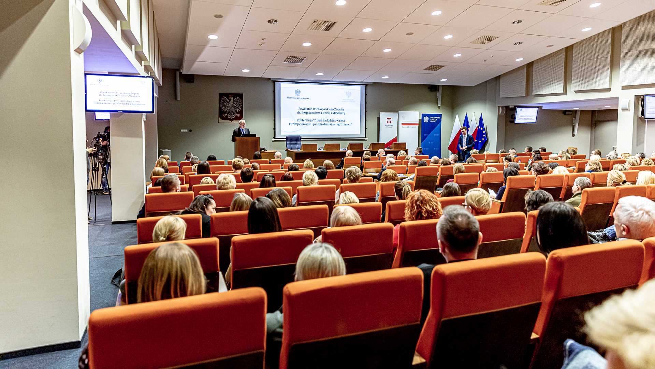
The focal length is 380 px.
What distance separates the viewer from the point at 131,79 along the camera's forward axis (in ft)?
19.0

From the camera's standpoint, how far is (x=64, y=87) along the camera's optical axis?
8.55 feet

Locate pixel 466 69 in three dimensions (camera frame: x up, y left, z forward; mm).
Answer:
(4196, -5069, 13984)

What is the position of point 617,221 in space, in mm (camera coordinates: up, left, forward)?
(-238, -1879, 2480)

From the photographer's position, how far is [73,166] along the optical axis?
263cm

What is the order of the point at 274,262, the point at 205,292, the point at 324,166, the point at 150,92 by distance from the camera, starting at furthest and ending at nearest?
the point at 324,166, the point at 150,92, the point at 274,262, the point at 205,292

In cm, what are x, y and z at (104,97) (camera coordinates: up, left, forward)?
(125, 321, 550)

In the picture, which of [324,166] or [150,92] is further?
[324,166]

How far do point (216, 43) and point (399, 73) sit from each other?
7.11m

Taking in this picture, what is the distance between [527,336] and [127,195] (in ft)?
20.9

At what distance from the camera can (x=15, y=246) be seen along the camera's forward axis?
8.31 feet

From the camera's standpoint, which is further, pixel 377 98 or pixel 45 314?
pixel 377 98

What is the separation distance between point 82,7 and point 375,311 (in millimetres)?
3168

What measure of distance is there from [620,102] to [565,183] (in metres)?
8.49

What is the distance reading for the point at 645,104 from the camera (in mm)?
10805

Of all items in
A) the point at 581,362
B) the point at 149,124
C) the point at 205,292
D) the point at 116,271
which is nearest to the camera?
the point at 581,362

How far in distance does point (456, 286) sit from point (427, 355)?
0.36m

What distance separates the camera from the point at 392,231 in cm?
263

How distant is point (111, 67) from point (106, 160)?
2004mm

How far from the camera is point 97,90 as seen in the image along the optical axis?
544cm

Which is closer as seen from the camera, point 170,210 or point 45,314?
point 45,314

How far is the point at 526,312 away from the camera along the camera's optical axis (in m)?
1.69

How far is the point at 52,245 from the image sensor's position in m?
2.61
